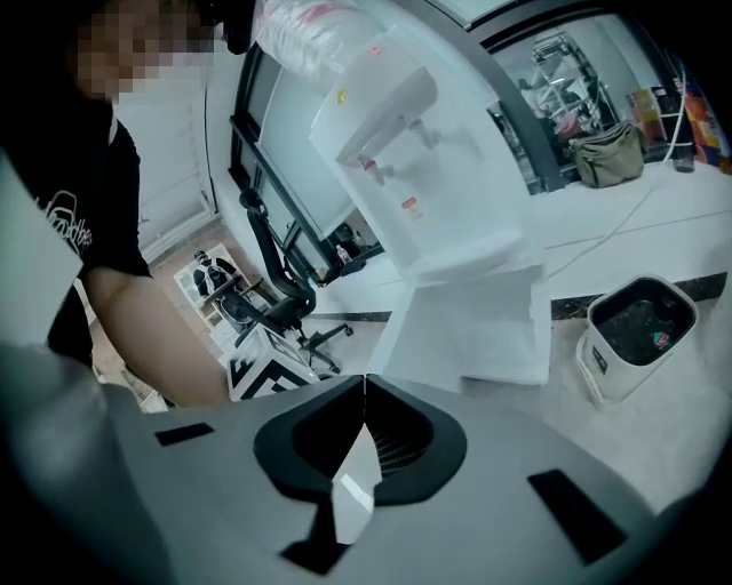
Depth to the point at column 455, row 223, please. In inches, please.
11.1
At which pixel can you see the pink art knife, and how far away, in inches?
can't see any pink art knife
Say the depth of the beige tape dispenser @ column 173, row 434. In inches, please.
no beige tape dispenser in this image
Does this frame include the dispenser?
yep
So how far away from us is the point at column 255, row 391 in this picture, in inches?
4.9
